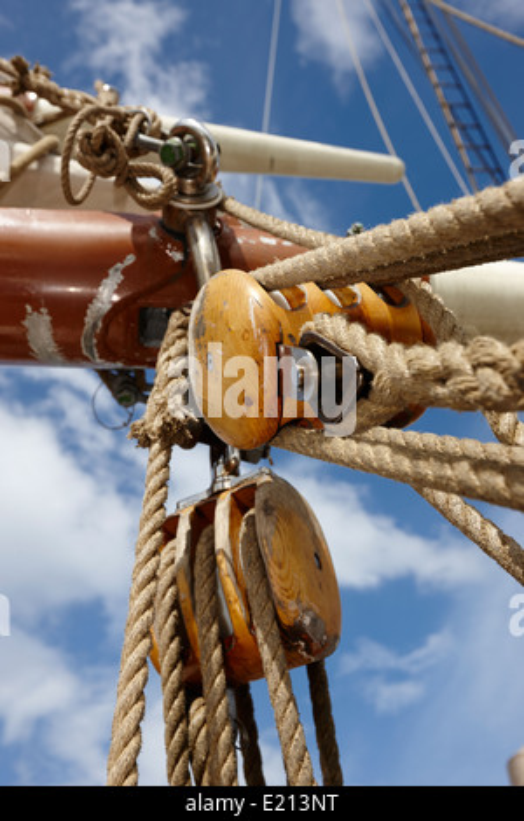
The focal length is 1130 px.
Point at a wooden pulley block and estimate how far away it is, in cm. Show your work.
Position in the image: (262, 344)
Edge pixels: (191, 379), (407, 301)
Size in pixels = sqrt((407 - 191)^2 + (379 - 301)^2) = 230 px
True size ≈ 23.1 cm
Distance from the camera = focal length * true size / size in pixels = 1130 * 23.1 / 230 = 113.5 cm
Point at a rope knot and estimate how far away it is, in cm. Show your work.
Position in the image: (103, 152)
Edge pixels: (88, 131), (123, 184)
Size in pixels = sqrt((123 - 88)^2 + (184 - 131)^2) = 64 px
True size ≈ 7.9 cm
Distance from the camera = focal length * true size / size in pixels = 1130 * 7.9 / 64 = 139.5 cm
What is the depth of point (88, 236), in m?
1.488
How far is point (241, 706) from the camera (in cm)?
130.3
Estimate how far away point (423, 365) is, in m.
0.922
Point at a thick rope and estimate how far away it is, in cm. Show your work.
Position in the image: (144, 573)
Edge pixels: (119, 783), (175, 311)
Size in pixels = sqrt((175 - 119)^2 + (783 - 311)^2) = 475 px
True size ≈ 46.0 cm
Distance from the camera = focal length * true size / size in pixels = 1130 * 46.0 / 475 = 109.4 cm
